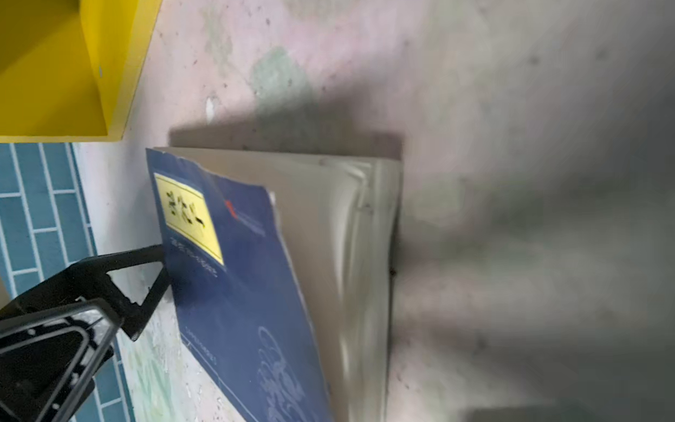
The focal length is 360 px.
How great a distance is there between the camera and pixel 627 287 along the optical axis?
65 mm

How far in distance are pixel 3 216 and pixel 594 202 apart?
804 mm

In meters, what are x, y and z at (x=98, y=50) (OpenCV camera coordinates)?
(-0.201, -0.124, 0.316)

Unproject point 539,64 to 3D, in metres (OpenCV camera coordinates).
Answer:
(0.036, -0.024, 0.074)

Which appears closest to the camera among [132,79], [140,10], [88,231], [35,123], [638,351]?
[638,351]

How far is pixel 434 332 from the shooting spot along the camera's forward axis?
0.313 feet

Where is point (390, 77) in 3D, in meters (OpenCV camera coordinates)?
(0.013, -0.031, 0.100)

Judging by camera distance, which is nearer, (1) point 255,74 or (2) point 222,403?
(1) point 255,74

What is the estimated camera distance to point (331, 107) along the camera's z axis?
0.12 m

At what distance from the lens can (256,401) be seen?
5.56 inches

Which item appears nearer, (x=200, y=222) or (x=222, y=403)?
(x=200, y=222)

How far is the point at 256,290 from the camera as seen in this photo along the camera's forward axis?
0.12 m

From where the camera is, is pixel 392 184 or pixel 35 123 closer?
pixel 392 184

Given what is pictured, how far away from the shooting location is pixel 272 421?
0.13 m

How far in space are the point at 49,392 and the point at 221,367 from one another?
0.238 ft

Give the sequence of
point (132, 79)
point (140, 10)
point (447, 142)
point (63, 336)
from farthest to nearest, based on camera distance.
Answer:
1. point (132, 79)
2. point (140, 10)
3. point (63, 336)
4. point (447, 142)

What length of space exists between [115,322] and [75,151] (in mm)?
672

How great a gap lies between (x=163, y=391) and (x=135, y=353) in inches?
5.40

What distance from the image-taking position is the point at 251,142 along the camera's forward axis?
0.16m

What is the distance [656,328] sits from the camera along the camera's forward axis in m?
0.06

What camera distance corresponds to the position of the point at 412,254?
0.324 ft

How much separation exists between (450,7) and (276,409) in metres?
0.13

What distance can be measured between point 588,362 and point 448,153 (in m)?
0.05
